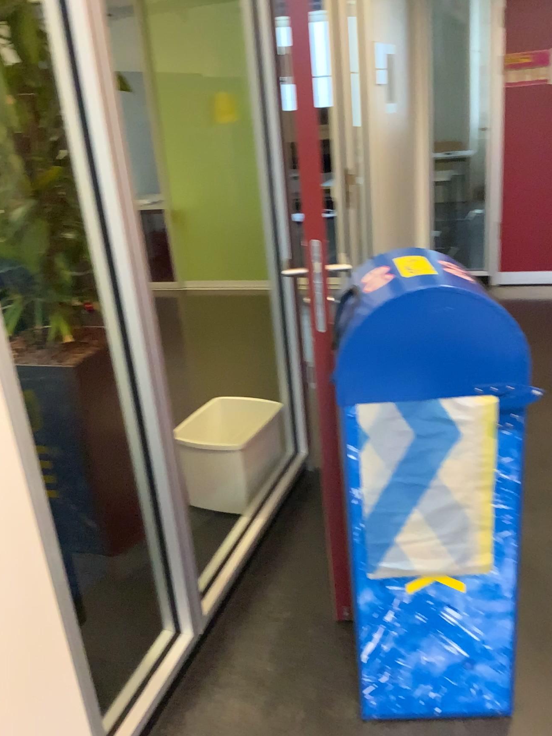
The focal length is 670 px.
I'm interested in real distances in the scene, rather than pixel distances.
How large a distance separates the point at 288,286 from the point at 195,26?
3.02 feet

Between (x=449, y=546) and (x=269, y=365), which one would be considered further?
(x=269, y=365)

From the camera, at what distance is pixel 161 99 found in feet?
6.87

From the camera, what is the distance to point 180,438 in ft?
8.10

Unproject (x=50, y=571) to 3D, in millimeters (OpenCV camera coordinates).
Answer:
(-424, 383, 1267)

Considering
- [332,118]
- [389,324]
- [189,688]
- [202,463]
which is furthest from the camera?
[332,118]

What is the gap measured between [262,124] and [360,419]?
54.2 inches

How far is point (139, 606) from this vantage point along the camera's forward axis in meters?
2.15

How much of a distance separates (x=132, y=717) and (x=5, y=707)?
0.52 meters

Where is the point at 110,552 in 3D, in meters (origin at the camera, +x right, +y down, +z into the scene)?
(-0.56, 0.62, 2.28)

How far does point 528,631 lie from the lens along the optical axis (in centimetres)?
189

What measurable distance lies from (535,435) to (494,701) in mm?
1553

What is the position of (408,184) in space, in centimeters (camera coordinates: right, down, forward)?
(85, -118, 436)

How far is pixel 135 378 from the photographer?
1.60 m

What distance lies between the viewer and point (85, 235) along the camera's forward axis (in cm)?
158

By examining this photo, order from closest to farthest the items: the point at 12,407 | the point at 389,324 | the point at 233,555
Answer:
the point at 12,407 → the point at 389,324 → the point at 233,555

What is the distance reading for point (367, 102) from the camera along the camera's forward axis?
11.2 feet

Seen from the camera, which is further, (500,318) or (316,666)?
(316,666)

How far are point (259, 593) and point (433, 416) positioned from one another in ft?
3.45

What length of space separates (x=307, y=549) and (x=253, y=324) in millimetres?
852

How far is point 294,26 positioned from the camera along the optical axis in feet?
7.54

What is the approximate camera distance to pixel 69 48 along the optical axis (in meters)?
1.37

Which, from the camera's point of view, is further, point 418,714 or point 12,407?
point 418,714
